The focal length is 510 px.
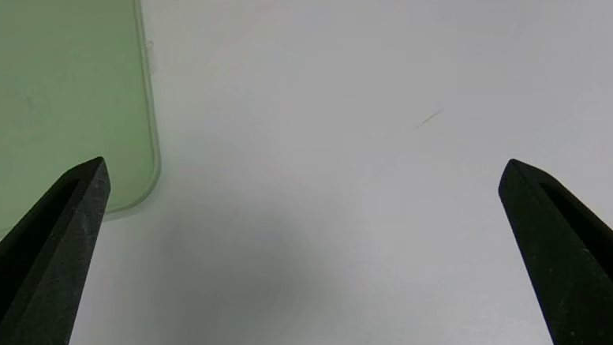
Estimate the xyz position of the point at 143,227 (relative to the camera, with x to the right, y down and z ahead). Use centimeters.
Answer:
(-12.1, 4.1, 36.9)

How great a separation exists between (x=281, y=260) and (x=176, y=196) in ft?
0.302

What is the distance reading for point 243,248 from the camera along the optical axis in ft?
1.178

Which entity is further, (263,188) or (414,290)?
(263,188)

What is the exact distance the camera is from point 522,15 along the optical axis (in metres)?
0.391

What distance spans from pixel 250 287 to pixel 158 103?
0.529ft

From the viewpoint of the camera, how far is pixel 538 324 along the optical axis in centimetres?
33.0

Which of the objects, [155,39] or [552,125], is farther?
[155,39]

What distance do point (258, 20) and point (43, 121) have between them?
191 millimetres

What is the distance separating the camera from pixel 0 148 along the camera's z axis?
15.56 inches

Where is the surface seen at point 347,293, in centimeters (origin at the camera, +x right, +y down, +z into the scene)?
(2.7, 8.1, 34.5)

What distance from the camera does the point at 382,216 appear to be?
1.172ft

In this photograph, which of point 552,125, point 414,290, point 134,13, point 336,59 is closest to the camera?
point 414,290

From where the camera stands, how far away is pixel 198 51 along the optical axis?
15.98 inches

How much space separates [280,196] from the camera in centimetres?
36.7

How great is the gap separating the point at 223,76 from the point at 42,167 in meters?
0.161

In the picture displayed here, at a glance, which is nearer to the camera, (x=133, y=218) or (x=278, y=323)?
(x=278, y=323)

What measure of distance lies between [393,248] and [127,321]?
19.4 centimetres

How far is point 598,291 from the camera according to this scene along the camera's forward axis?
0.084 meters

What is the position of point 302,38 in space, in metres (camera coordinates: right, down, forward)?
(-0.004, -0.103, 0.401)

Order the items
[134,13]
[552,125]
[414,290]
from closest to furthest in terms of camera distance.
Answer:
[414,290]
[552,125]
[134,13]

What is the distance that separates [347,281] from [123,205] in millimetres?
174

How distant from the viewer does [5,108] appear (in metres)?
0.405
